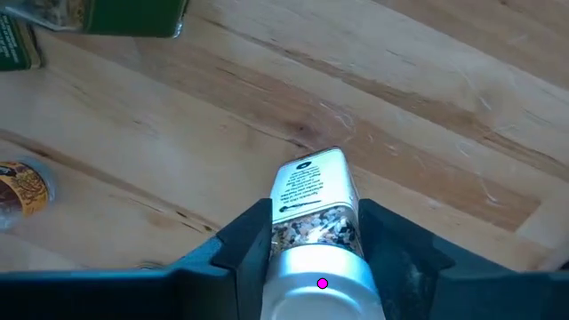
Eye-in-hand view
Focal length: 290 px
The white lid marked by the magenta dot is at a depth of 8.9 cm.
